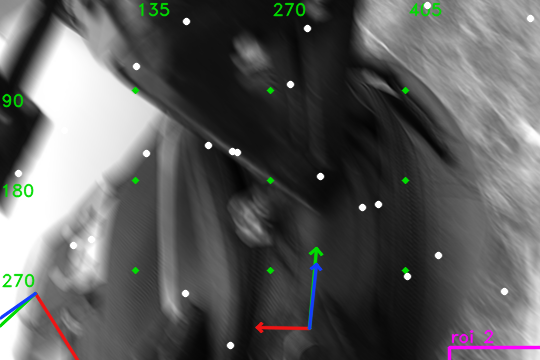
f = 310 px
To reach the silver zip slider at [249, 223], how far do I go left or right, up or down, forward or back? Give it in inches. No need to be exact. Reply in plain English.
Travel 0 inches left, 1 inch up and 1 inch forward.
